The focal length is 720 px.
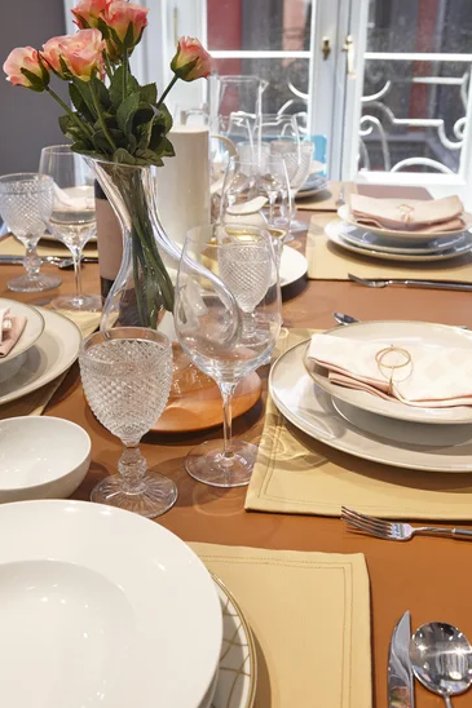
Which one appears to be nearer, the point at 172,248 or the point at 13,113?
the point at 172,248

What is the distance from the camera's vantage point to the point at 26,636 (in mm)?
473

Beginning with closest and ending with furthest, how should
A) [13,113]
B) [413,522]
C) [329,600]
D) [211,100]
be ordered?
[329,600] < [413,522] < [211,100] < [13,113]

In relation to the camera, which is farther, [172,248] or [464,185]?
[464,185]

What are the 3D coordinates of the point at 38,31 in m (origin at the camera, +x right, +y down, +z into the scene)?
(-0.75, -1.22, 2.74)

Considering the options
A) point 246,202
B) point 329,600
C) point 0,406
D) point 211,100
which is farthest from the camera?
point 211,100

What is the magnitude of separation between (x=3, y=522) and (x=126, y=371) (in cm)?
16

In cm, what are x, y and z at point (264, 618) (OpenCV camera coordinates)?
(2, 19, 52)

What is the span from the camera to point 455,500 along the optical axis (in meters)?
0.65

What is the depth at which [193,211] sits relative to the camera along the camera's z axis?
3.90 ft

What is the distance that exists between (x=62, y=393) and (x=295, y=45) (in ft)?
8.74

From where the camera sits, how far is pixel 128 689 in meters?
0.41

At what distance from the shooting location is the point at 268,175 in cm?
118

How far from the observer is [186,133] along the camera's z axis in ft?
3.78

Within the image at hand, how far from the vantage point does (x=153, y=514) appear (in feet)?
2.10

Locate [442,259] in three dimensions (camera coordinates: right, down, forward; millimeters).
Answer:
(383, -176, 1336)

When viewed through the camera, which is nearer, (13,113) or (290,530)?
(290,530)

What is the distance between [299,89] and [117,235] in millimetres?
2496

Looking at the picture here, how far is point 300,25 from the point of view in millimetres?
3059

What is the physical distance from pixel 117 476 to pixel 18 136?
8.23ft

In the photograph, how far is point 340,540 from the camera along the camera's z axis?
61 cm

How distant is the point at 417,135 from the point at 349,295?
92.4 inches

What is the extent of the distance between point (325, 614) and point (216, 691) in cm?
11
